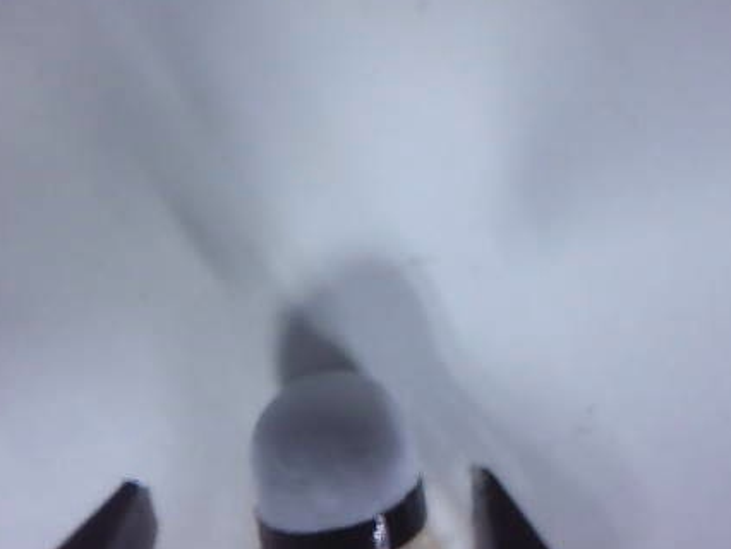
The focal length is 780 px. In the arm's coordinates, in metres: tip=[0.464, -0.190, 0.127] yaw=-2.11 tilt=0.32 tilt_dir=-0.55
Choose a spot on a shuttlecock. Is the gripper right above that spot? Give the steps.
Shuttlecock: at (344, 530)
Spot straight below the gripper: (324, 414)
Gap right in the image ≈ 0.004 m
Gap up in the image ≈ -0.015 m
Image right, in the arm's axes = (cos(yaw), sin(yaw)) = (cos(-2.11), sin(-2.11)) = (-0.513, -0.858)
Image up, in the arm's axes = (-sin(yaw), cos(yaw)) = (0.858, -0.513)
Move = gap right × image right + gap up × image up = 0.004 × (-0.513, -0.858) + (-0.015) × (0.858, -0.513) = (-0.015, 0.004) m
New position = tip + move = (0.464, -0.190) + (-0.015, 0.004) = (0.449, -0.186) m
Length of the move = √((-0.015)² + 0.004²) = 0.016 m
Lined up (within 0.02 m)? 0.016 < 0.02, so yes
